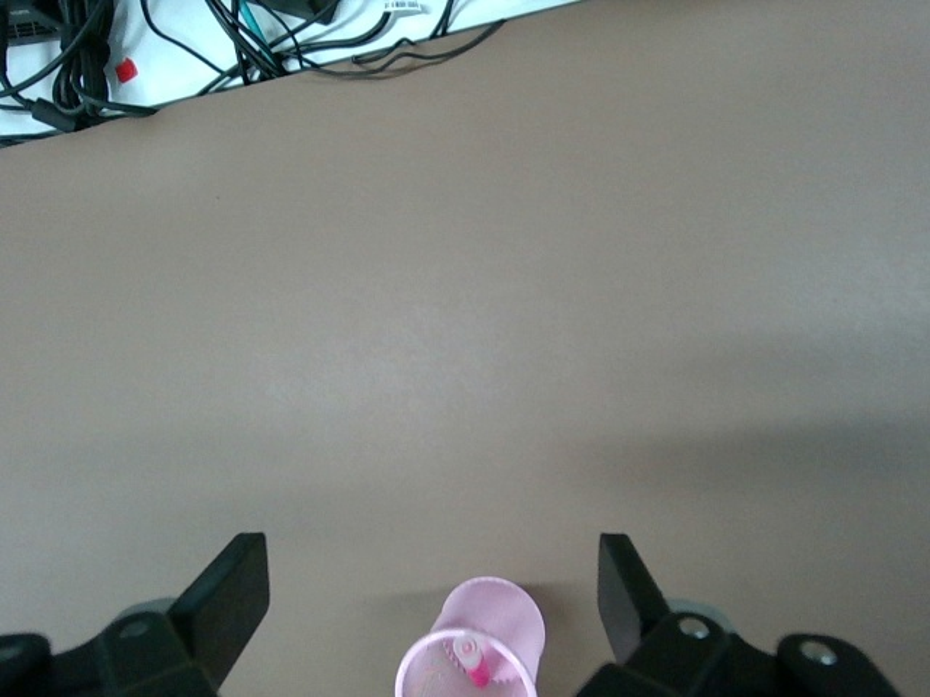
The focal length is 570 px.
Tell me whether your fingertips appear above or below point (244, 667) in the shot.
above
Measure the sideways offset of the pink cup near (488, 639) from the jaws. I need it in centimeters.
right by 2.2cm
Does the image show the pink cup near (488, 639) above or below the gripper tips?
below
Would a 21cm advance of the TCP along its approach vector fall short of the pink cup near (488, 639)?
no
